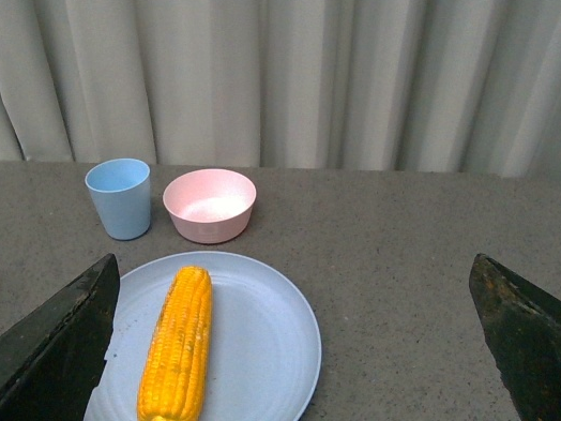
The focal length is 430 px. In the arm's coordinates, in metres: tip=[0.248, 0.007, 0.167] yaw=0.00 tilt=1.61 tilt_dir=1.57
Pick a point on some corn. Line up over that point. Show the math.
Corn: pixel (179, 344)
Going straight down, the gripper lands: below the picture
Error right in the picture ~ -0.073 m
Error up in the picture ~ 0.162 m
Picture right, in the arm's axes = (cos(yaw), sin(yaw)) = (cos(0.00), sin(0.00)) = (1.000, 0.000)
Picture up, in the arm's axes = (-sin(yaw), cos(yaw)) = (0.000, 1.000)
Move = error right * picture right + error up * picture up = -0.073 * (1.000, 0.000) + 0.162 * (0.000, 1.000) = (-0.073, 0.162) m
New position = tip + move = (0.248, 0.007) + (-0.073, 0.162) = (0.175, 0.169) m
Length of the move = sqrt((-0.073)**2 + 0.162**2) = 0.178 m
Lined up to begin with (within 0.02 m)? 0.178 >= 0.02, so no
